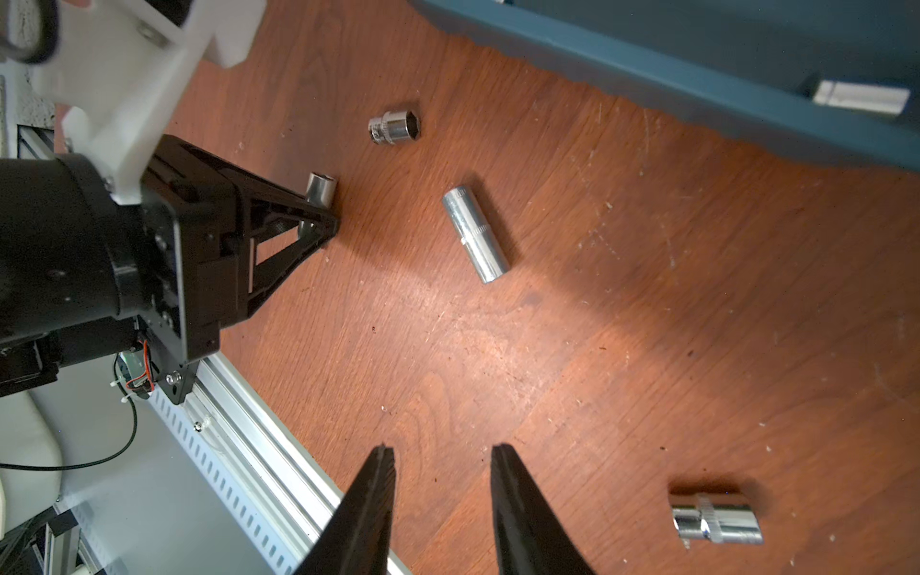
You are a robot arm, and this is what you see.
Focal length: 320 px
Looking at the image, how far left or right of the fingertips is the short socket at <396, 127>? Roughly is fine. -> My estimate is 3 centimetres left.
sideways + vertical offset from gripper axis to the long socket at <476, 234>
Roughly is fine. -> Shift 1 centimetre right and 4 centimetres up.
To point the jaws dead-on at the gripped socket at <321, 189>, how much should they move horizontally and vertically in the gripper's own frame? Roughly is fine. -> Adjust 8 centimetres left and 5 centimetres up.
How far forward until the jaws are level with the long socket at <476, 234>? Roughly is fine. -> 9 centimetres in the pointing direction.
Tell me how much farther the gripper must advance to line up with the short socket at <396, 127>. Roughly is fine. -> Around 12 centimetres to go.
